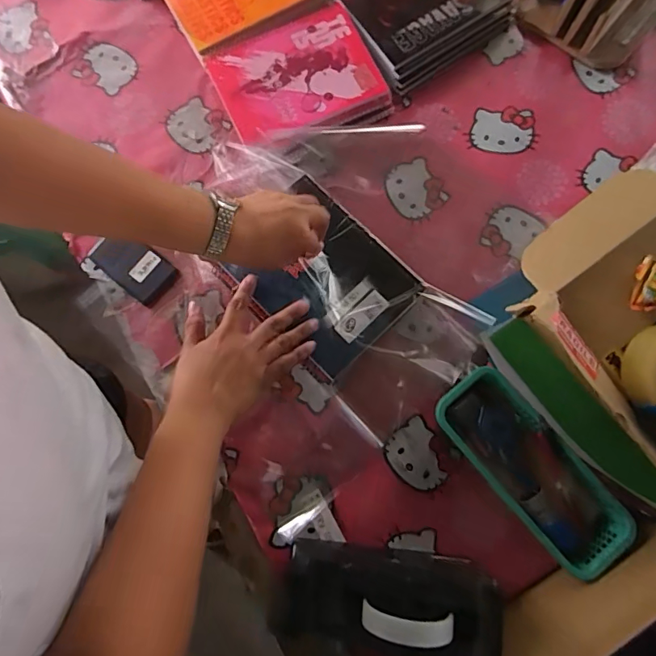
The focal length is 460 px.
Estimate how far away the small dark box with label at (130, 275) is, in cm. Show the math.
Edge pixels: (102, 240), (166, 292)
Actual size: about 10.4 cm
Size in pixels = sqrt((166 - 102)^2 + (292 - 240)^2) = 82 px
Distance from the camera = focal length * actual size / size in pixels = 460 * 10.4 / 82 = 58.3 cm
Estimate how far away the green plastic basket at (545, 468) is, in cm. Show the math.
Edge pixels: (455, 385), (616, 562)
Actual size: about 26.5 cm
Size in pixels = sqrt((616 - 455)^2 + (562 - 385)^2) = 239 px
Distance from the camera = focal length * actual size / size in pixels = 460 * 26.5 / 239 = 51.0 cm
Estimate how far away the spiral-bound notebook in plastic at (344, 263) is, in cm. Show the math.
Edge pixels: (292, 184), (415, 299)
Actual size: about 18.9 cm
Size in pixels = sqrt((415 - 292)^2 + (299 - 184)^2) = 168 px
Distance from the camera = focal length * actual size / size in pixels = 460 * 18.9 / 168 = 51.8 cm
